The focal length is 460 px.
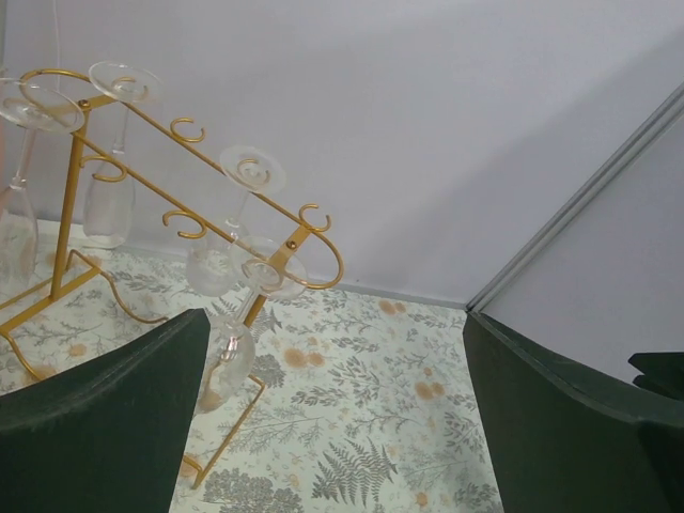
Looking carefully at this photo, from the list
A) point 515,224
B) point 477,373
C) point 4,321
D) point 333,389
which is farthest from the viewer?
point 515,224

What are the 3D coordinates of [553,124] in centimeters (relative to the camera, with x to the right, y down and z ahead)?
(38.8, -24.2, 83.9)

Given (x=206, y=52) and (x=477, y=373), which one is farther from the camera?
(x=206, y=52)

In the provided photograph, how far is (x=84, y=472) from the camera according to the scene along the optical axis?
0.078m

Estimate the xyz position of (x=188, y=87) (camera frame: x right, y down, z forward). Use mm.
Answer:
(-206, -227, 617)

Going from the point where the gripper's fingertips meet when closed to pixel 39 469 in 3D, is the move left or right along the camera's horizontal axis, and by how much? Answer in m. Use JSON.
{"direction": "left", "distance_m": 0.043}

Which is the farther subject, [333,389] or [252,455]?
[333,389]

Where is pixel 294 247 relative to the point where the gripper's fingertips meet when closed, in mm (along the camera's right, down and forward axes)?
(-42, -28, 267)

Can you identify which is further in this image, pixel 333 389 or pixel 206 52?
pixel 333 389

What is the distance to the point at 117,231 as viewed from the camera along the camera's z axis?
2.399 ft

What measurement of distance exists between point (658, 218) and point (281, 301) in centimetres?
72.1

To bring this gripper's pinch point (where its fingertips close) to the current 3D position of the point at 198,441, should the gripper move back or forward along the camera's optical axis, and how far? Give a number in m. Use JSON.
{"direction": "forward", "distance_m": 0.435}

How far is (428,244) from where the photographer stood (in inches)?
38.52

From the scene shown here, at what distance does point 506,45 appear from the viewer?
0.703 meters

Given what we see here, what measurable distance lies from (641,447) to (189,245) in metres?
0.811

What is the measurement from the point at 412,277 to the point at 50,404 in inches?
39.11

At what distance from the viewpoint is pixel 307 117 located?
695 millimetres

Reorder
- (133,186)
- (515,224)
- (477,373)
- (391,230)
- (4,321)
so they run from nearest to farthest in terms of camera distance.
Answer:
(477,373) < (4,321) < (133,186) < (391,230) < (515,224)

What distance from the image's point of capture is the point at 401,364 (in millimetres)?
876

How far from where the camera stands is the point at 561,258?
101.3cm

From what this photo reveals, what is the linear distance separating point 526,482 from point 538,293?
103.2 cm

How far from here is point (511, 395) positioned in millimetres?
108

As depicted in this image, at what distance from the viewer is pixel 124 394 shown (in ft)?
0.303

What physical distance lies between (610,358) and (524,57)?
0.588 metres

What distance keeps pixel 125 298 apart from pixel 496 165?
687 mm

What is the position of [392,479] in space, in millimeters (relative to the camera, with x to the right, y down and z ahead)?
(76, 335, 683)

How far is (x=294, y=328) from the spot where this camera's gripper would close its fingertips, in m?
0.677
